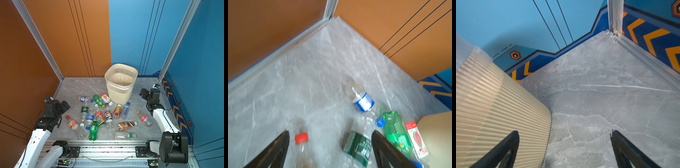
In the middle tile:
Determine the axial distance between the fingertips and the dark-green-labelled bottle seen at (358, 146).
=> 7.8cm
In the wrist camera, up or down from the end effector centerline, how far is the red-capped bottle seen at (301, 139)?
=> 11.6cm down
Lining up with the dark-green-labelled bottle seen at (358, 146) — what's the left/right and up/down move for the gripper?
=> 6.9cm right and 14.8cm down
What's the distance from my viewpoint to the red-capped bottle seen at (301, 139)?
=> 21.4cm
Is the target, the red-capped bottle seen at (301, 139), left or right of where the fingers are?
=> Left
